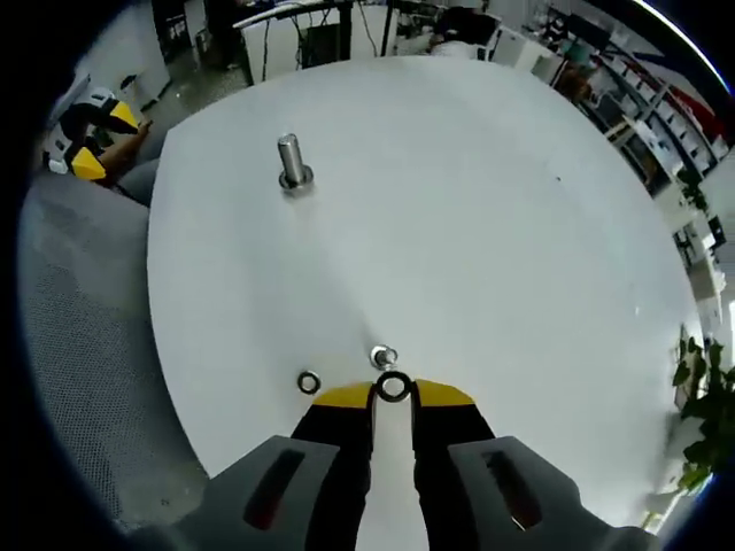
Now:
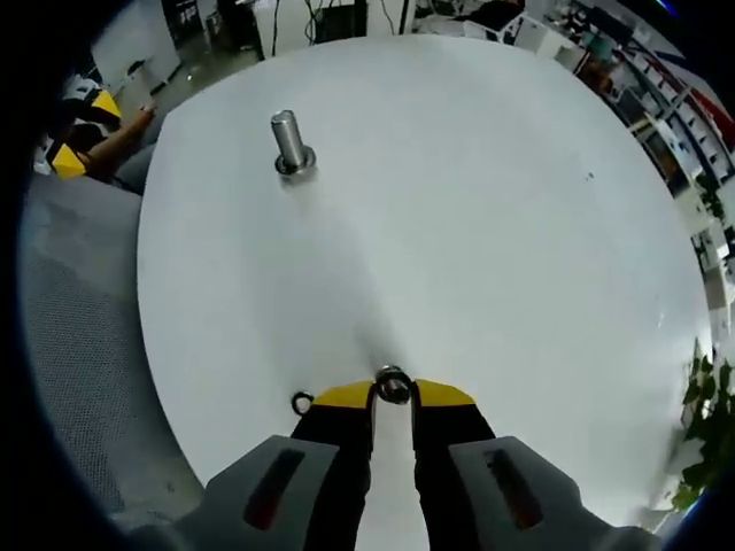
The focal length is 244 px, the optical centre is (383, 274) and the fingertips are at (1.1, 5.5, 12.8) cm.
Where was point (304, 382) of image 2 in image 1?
[311, 368]
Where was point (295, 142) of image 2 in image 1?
[296, 161]
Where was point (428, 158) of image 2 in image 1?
[411, 173]
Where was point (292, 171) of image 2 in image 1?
[293, 186]
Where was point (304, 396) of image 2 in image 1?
[309, 379]
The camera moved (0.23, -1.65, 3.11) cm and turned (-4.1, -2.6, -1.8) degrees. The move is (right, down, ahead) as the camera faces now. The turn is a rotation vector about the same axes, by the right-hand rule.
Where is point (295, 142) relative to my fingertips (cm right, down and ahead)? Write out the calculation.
Match in image 1: (296, 161)
Lens distortion: too large to triangulate
Estimated depth: about 16.1 cm
Right of the camera: about -6.9 cm
Down from the camera: about -10.3 cm
From the fingertips = (right, down, depth) - fingertips = (-6.9, -10.3, 16.1) - (1.1, 5.5, 12.8) = (-8.0, -15.8, 3.3) cm
Between the fingers? no
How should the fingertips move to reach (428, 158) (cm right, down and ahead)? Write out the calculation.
Match in image 1: (411, 173)
Lens distortion: small
With the camera's turn undone = (411, 173) rotated by (4.1, 2.6, 1.8) degrees = (427, 152)
Parallax in y = 152 - 158 = -6 px, too small to triangulate
Estimated depth: about 21.3 cm
Right of the camera: about 4.4 cm
Down from the camera: about -11.2 cm
From the fingertips = (right, down, depth) - fingertips = (4.4, -11.2, 21.3) - (1.1, 5.5, 12.8) = (3.3, -16.7, 8.5) cm
Between the fingers? no
